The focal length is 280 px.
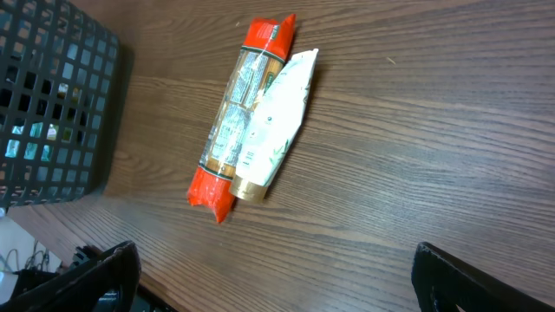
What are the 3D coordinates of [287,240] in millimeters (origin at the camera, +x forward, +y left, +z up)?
(368, -16, -113)

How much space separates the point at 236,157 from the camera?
1.269 ft

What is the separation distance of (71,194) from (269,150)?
417mm

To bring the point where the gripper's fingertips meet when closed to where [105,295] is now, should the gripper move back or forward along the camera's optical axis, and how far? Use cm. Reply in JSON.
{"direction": "back", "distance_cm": 1.7}

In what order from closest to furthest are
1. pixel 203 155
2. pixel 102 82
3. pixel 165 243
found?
pixel 203 155 → pixel 165 243 → pixel 102 82

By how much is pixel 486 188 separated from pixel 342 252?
165mm

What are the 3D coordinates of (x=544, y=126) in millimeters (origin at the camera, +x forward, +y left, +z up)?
(266, -257, 26)

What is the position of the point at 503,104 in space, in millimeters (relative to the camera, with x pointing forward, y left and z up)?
(284, -233, 51)

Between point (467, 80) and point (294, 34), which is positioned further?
point (294, 34)

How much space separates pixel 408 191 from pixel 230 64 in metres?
0.34

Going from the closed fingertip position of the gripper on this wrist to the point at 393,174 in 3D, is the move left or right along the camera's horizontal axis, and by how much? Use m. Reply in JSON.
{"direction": "right", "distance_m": 0.136}

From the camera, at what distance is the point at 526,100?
0.28 m

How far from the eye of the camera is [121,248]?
86 millimetres

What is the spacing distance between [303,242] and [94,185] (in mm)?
451

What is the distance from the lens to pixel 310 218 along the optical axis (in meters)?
0.36

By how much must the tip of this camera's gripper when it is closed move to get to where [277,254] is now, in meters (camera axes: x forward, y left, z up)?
(0.277, -0.003, -0.097)

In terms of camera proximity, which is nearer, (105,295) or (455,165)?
(105,295)

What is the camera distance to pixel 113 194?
0.56 m

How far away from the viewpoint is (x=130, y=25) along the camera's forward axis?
639mm

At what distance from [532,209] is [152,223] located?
0.52 m

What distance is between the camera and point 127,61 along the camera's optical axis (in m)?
0.60

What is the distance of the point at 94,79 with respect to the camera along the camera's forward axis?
20.83 inches

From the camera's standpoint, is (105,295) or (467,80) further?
(467,80)

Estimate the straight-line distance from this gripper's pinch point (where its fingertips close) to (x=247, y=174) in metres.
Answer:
0.27

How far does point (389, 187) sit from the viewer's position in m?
0.32

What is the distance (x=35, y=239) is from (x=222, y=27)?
2.248 feet

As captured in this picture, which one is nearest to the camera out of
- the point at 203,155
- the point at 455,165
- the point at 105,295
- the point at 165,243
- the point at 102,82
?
the point at 105,295
